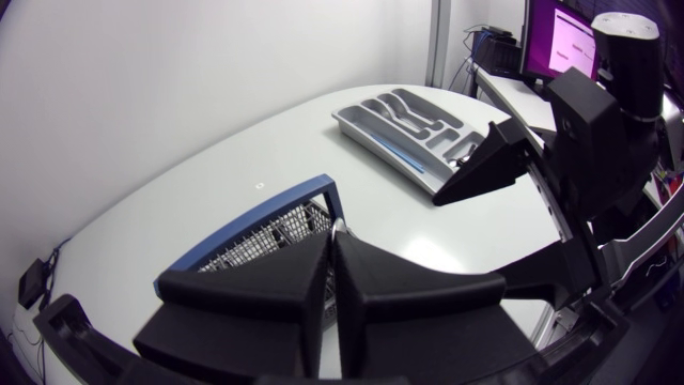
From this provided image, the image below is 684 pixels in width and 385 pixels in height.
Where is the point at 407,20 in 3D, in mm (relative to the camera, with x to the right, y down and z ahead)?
(273, -555, 719)

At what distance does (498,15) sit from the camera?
96.1cm

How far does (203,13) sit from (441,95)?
2.469 feet

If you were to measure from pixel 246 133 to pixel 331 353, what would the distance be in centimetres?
55.3

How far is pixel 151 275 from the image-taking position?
31.2cm

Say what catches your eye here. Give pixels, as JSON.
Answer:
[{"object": "grey drawer organizer", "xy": [412, 127]}]

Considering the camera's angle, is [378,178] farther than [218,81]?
No

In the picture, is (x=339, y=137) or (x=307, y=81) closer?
(x=339, y=137)

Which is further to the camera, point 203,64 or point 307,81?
point 307,81

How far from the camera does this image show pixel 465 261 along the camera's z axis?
0.962ft

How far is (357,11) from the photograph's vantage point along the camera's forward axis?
645mm

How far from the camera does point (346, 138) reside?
1.812 ft

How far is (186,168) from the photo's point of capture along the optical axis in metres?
0.54

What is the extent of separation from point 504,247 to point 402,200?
0.19m

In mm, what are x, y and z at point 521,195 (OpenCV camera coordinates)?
(362, 40, 361)

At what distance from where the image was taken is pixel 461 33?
38.57 inches

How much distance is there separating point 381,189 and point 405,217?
0.07 meters

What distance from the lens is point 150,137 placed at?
507 millimetres
